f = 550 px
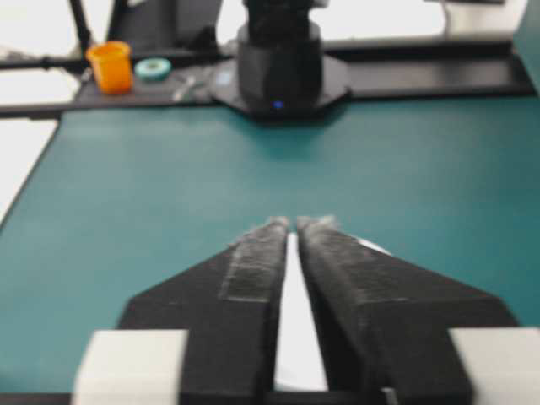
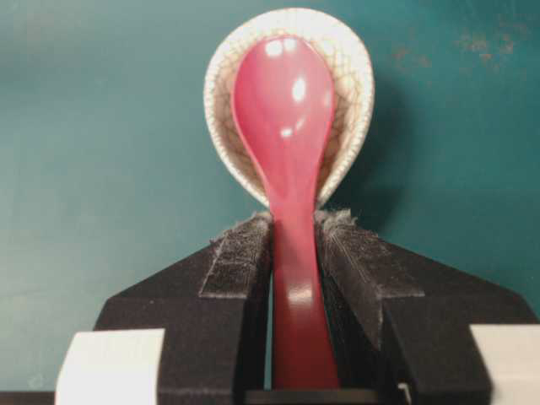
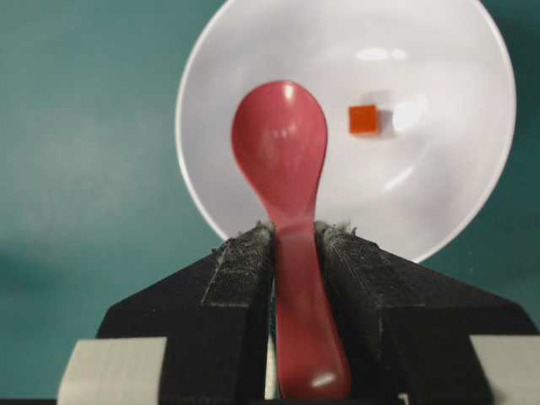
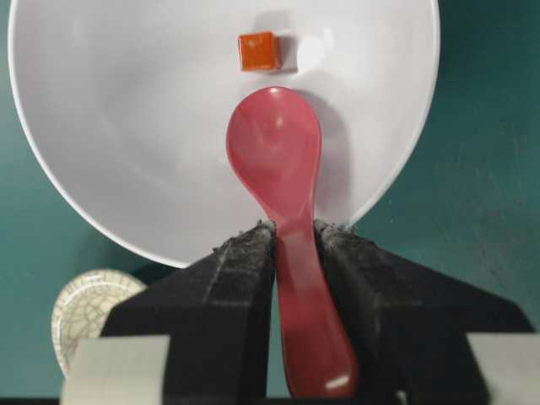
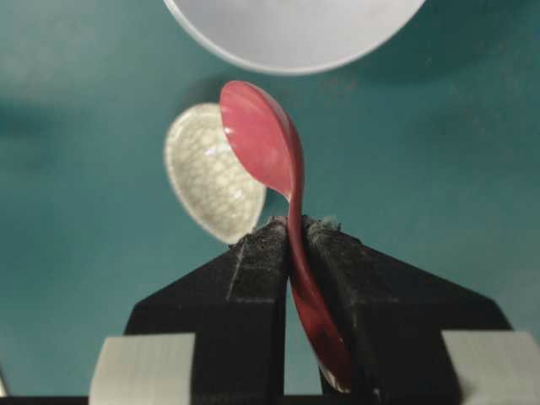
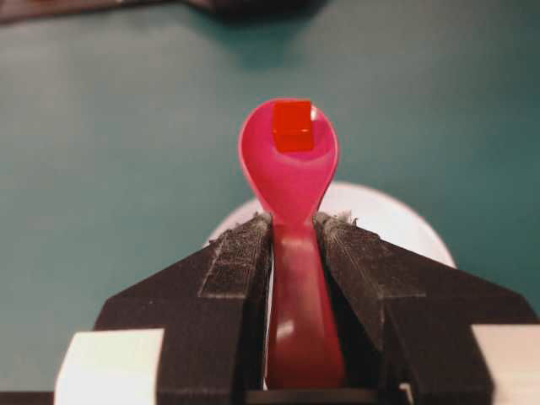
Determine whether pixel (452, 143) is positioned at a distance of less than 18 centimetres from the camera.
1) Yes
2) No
2) No

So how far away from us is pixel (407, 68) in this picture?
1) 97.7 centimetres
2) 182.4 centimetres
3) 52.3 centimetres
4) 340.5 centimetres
3) 52.3 centimetres

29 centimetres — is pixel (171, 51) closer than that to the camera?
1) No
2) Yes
1) No

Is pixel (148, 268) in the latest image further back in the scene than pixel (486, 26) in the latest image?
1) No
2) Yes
1) No

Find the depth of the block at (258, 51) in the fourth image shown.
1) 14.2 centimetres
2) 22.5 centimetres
2) 22.5 centimetres

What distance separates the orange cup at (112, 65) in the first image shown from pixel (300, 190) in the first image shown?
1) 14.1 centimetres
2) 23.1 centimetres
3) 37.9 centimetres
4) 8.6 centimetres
3) 37.9 centimetres

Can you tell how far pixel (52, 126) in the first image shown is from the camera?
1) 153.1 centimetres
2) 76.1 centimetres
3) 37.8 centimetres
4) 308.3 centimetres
2) 76.1 centimetres

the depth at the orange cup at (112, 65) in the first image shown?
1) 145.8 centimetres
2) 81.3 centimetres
2) 81.3 centimetres

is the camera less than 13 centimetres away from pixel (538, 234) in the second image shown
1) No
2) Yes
1) No

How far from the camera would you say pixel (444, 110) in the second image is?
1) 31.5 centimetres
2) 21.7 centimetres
2) 21.7 centimetres

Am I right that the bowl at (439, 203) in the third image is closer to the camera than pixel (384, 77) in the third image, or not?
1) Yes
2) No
1) Yes

